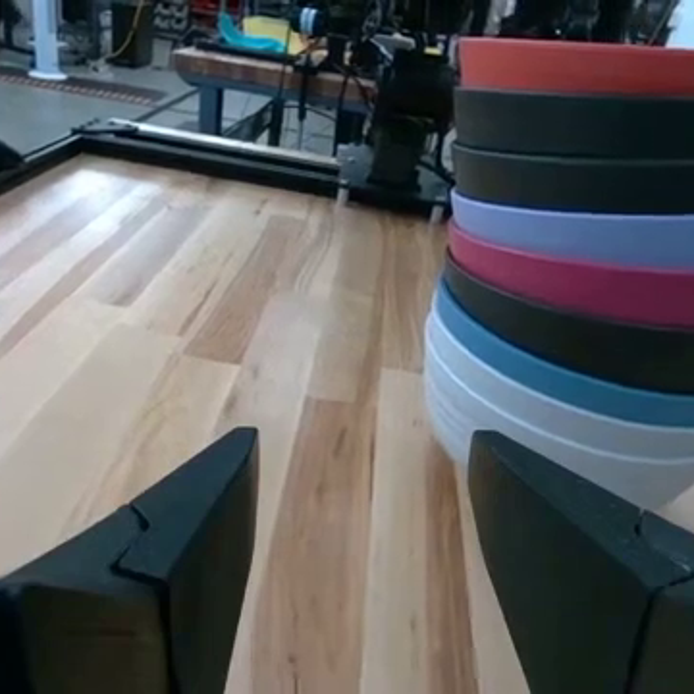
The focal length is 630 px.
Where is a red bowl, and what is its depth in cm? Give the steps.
Location: (662, 70)
Edge pixels: (669, 97), (672, 49)
Span in the image = √((672 − 669)² + (97 − 49)²) = 48 px
Real span ≈ 1.3 cm
Depth = focal length × real span / span in the image = 630 × 1.3 / 48 = 17.1 cm
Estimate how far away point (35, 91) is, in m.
4.350
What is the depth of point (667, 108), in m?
0.185
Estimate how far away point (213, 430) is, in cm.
33.5
